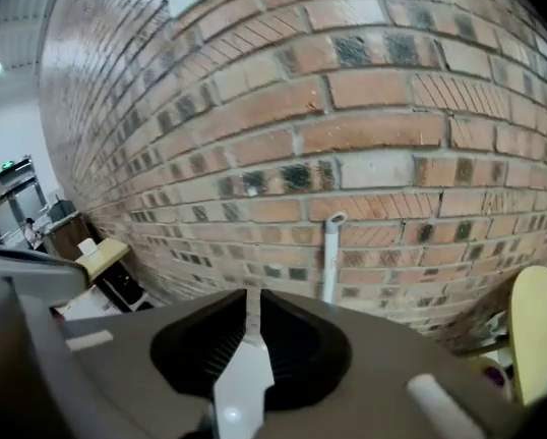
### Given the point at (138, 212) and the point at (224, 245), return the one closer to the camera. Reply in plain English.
In this photo, of the point at (138, 212) and the point at (224, 245), the one closer to the camera is the point at (224, 245).

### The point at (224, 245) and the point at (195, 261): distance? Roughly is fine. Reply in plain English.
Going straight from the point at (224, 245) to the point at (195, 261) covers 8 inches.

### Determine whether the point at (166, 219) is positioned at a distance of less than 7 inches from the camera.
No.

